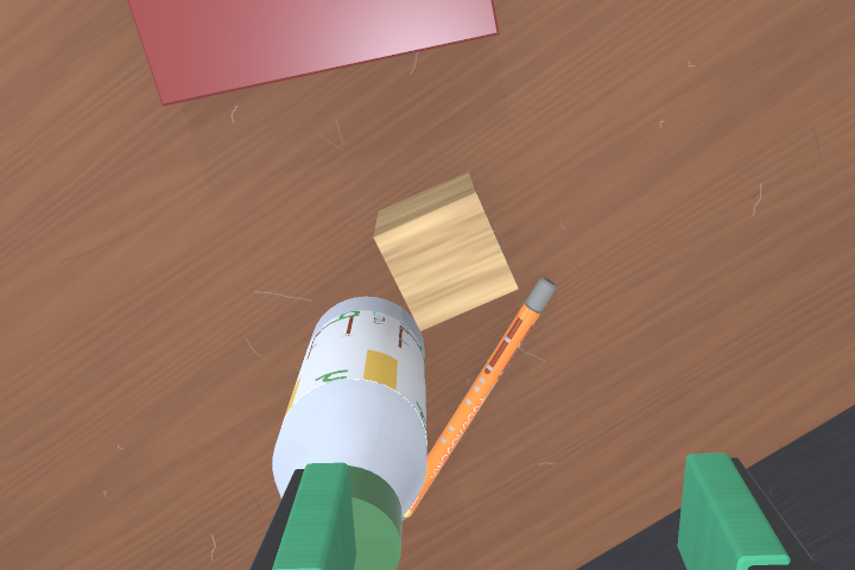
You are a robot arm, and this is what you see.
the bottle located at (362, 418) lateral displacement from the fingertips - Left by 4 centimetres
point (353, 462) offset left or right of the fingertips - Left by 4 centimetres
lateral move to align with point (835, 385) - Right by 14 centimetres
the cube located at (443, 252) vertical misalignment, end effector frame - Up by 2 centimetres
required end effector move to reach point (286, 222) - Left by 7 centimetres; up by 2 centimetres; forward by 14 centimetres
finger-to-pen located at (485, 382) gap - 14 centimetres
